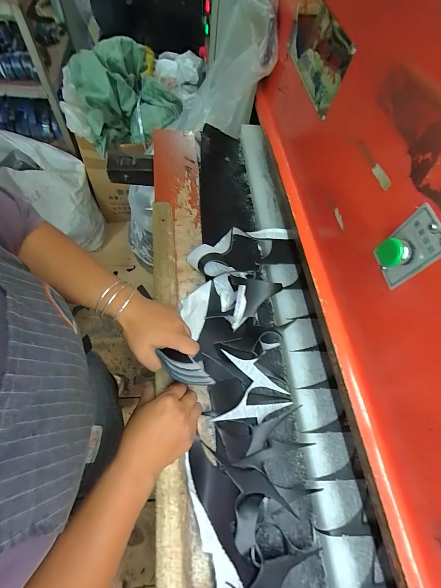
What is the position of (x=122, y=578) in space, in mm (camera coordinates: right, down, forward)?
(-354, 1032, 958)

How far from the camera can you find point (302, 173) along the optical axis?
0.823 metres

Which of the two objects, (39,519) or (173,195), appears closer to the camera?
(39,519)

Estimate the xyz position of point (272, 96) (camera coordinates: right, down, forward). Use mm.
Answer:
(134, -509, 683)

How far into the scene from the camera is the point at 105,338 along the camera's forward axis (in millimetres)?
1298

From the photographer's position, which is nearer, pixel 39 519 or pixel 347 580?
pixel 39 519

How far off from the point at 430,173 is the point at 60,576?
1.777ft

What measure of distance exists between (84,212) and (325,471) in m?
1.555

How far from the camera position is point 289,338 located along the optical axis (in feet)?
1.598

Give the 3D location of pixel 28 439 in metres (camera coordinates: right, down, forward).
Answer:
(-0.145, 0.110, 0.199)

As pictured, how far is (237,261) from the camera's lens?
610 millimetres

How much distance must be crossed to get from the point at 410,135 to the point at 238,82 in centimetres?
52.2

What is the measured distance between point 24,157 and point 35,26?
53.3cm

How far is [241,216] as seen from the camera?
0.660m

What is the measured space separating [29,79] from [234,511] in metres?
1.587

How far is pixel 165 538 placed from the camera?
32.5 centimetres

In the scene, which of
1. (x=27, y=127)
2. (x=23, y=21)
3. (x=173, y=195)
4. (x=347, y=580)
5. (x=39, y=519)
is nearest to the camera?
(x=39, y=519)

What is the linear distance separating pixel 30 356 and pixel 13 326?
26 mm

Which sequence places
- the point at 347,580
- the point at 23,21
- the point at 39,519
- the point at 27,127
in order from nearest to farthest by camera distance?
the point at 39,519
the point at 347,580
the point at 23,21
the point at 27,127

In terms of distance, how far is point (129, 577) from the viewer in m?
0.956

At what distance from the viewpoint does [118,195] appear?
1.518 metres

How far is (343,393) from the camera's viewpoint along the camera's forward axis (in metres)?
0.409

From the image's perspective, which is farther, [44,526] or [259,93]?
[259,93]
